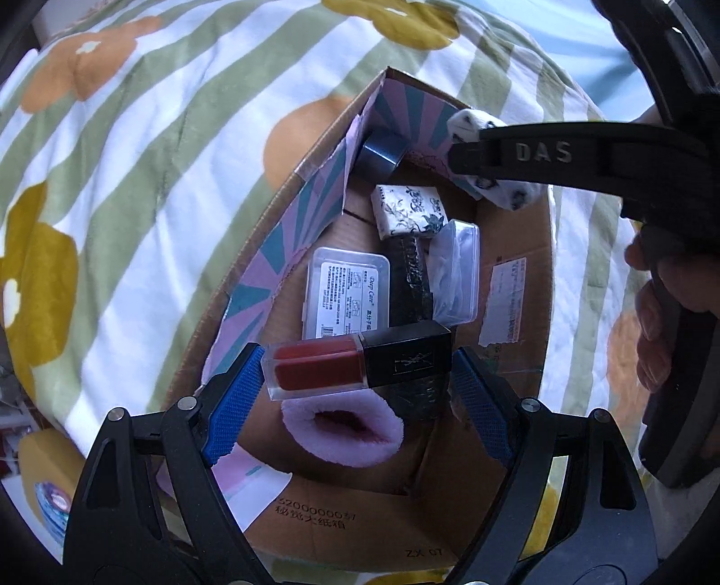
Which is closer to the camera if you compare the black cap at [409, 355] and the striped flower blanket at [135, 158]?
The black cap

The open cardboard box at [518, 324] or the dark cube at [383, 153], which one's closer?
The open cardboard box

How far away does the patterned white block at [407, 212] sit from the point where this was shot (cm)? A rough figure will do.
23 cm

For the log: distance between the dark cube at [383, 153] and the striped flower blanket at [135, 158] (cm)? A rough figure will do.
25 cm

